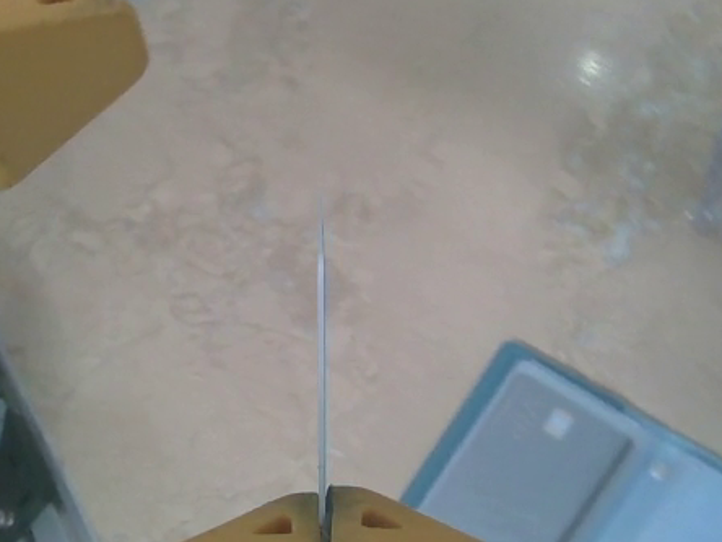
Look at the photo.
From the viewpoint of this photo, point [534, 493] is 26.2 cm away.
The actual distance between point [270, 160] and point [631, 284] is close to 24.7 cm.
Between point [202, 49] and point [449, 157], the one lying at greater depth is point [202, 49].
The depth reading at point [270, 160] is 43.6 cm.
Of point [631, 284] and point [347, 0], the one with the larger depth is point [347, 0].
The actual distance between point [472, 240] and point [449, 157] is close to 5.7 cm.
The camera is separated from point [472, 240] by 33.5 cm.
